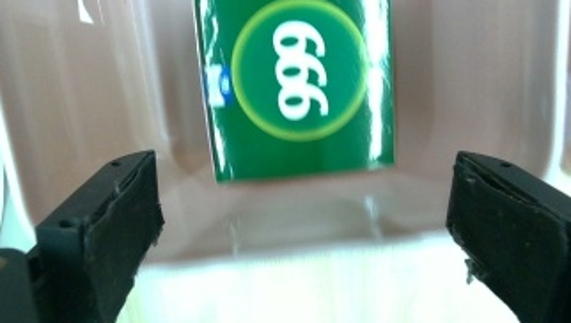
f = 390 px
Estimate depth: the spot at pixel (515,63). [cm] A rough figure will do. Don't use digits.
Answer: Twenty-four centimetres.
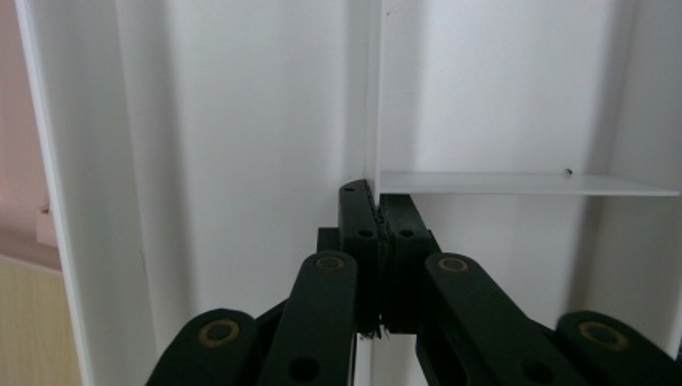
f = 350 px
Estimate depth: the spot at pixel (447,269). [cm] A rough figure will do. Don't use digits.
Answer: Seven centimetres.
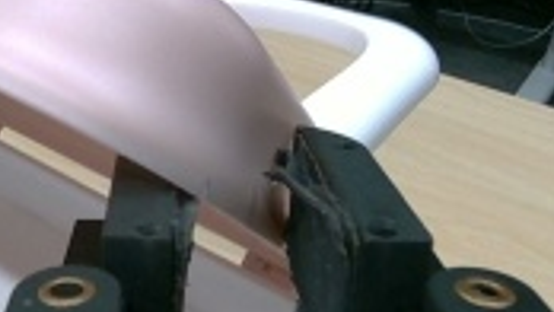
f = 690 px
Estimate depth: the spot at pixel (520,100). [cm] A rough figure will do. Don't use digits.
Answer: Fifty-five centimetres.
